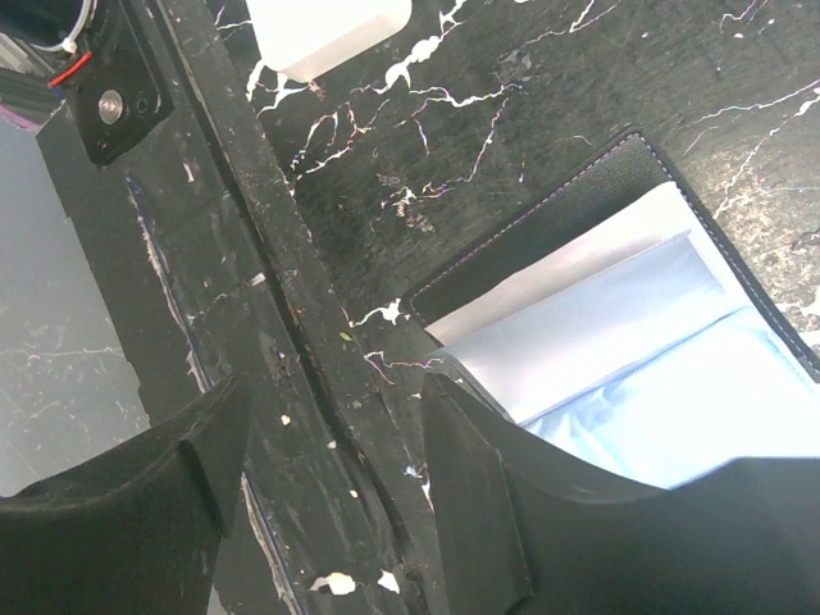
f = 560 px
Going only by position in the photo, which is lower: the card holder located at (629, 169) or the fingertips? the fingertips
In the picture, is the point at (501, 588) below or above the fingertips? below
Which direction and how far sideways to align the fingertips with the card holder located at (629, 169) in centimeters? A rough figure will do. right by 10 cm
